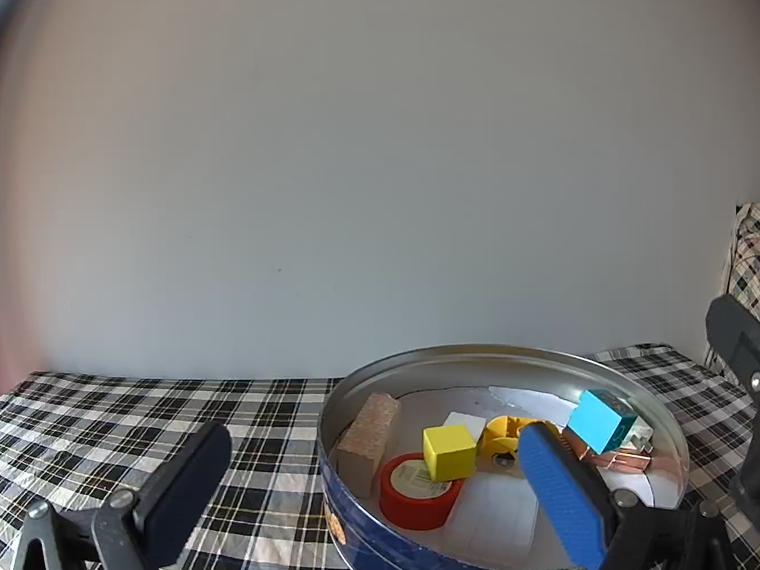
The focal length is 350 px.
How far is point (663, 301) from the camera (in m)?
0.436
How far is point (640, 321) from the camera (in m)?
0.443
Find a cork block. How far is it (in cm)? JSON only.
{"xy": [362, 443], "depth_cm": 21.8}
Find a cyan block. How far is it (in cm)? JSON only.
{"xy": [601, 418], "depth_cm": 19.1}
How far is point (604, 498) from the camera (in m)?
0.061
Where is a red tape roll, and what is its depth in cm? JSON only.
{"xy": [412, 502], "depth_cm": 18.4}
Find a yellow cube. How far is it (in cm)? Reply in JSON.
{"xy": [450, 446], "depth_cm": 19.9}
